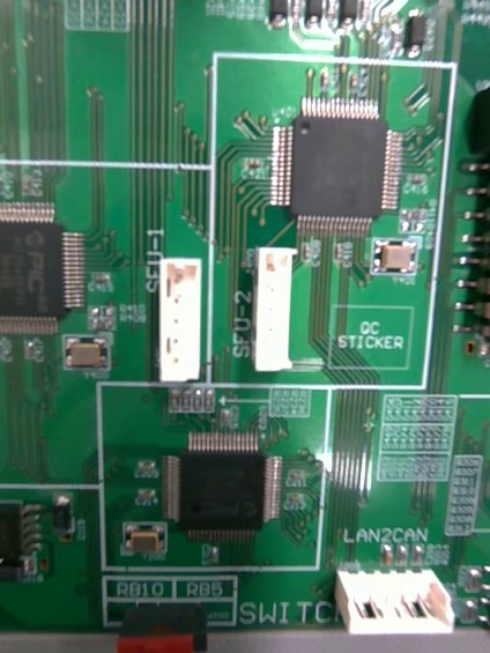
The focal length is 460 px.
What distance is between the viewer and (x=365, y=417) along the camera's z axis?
0.172 ft

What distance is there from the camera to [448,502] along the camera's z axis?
0.06m

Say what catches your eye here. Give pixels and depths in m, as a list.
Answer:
- board [234, 417]: 0.051 m

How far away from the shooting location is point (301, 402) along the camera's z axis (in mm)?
52

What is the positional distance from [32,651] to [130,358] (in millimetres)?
40

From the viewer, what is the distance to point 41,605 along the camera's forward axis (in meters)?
0.05

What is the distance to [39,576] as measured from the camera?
0.174 feet

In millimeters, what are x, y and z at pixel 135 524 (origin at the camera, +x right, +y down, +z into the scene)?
(-13, 23, 53)

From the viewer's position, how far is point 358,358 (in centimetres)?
5.1

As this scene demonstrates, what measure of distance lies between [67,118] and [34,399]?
0.098ft

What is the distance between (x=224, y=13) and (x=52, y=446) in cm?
4.9

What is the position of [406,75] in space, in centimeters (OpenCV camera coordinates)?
(1.6, -2.5, 4.6)

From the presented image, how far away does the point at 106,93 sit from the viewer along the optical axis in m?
0.04

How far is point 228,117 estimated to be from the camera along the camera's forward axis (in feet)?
0.15
